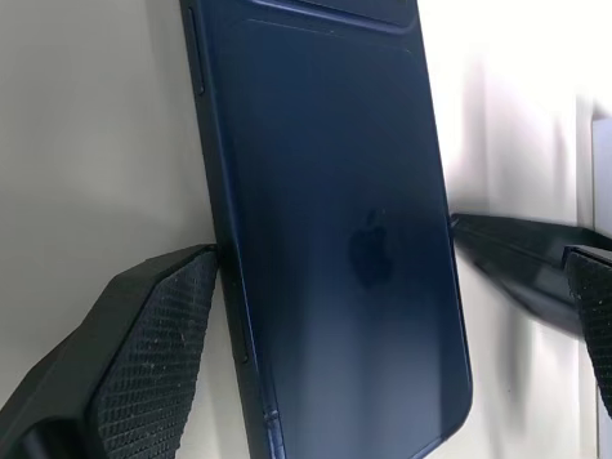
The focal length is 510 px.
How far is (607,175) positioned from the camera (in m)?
0.232

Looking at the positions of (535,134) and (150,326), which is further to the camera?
(535,134)

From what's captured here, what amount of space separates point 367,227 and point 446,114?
67mm

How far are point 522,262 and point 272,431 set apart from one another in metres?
0.089

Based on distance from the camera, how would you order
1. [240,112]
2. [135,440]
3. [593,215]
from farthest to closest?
[593,215], [240,112], [135,440]

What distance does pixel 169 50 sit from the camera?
0.099 meters

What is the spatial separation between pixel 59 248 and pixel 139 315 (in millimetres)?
28

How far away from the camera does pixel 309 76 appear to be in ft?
0.345

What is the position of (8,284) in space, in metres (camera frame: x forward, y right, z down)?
(0.082, -0.046, 0.009)

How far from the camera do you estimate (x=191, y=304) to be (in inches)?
3.30

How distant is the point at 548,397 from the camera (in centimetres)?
19.3

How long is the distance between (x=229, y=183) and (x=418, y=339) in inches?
2.54

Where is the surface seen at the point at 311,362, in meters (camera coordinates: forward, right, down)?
(0.099, 0.001, 0.026)

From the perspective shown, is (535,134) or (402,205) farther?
(535,134)

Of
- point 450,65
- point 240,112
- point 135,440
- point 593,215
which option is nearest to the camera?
point 135,440

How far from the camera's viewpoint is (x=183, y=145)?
4.02 inches

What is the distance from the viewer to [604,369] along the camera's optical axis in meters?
0.083

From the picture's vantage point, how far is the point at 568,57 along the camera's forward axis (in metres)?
0.229

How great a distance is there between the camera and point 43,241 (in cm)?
8.5

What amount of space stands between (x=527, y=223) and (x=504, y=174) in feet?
0.127

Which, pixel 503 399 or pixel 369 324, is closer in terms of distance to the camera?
pixel 369 324

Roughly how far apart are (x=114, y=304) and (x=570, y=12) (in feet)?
0.824

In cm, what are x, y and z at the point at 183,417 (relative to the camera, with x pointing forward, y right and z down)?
(8.3, -1.9, 3.0)
